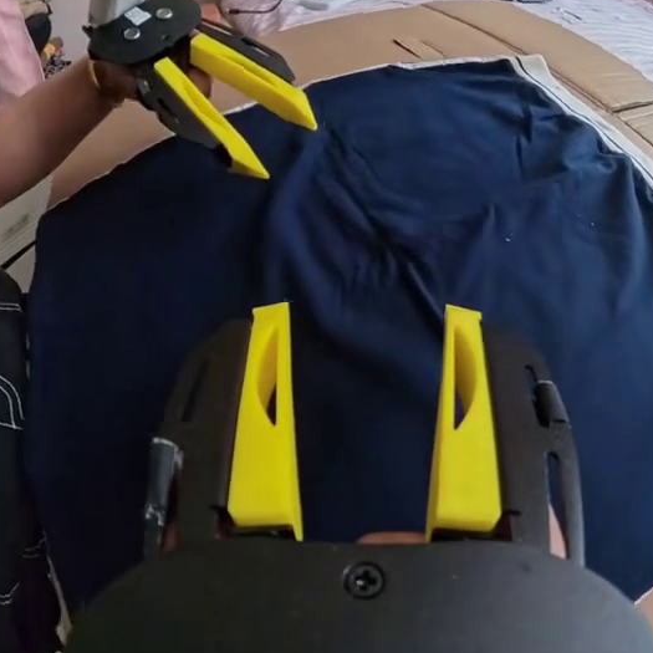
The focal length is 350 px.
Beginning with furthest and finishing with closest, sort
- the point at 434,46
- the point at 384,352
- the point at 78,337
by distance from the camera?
the point at 434,46 > the point at 78,337 > the point at 384,352

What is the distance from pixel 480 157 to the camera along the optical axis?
367 millimetres

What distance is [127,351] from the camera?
1.064ft

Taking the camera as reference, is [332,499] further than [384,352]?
No

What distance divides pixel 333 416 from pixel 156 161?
0.450m

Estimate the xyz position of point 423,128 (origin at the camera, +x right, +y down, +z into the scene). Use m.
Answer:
(0.124, -0.261, 0.404)

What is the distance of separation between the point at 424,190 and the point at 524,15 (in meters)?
0.897

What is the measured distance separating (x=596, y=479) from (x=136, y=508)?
1.243 feet

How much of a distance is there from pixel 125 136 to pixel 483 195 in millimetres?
613

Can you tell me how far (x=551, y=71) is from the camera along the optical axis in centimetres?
47.9

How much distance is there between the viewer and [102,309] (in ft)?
1.163

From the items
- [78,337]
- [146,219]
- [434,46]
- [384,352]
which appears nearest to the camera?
[384,352]

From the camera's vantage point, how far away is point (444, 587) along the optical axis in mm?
43

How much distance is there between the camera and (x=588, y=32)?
65.1cm

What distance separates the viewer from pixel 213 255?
356mm

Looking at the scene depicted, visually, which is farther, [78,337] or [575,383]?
[78,337]

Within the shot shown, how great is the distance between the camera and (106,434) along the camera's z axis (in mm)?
291

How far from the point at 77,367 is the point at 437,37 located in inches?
34.26

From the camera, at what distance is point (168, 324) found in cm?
32.9

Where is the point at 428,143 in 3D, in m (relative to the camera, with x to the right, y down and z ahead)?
(0.124, -0.230, 0.390)

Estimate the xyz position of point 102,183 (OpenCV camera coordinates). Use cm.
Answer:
(-35.8, -21.6, 46.4)

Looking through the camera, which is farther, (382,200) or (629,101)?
(629,101)

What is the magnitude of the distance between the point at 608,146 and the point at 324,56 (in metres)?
0.534
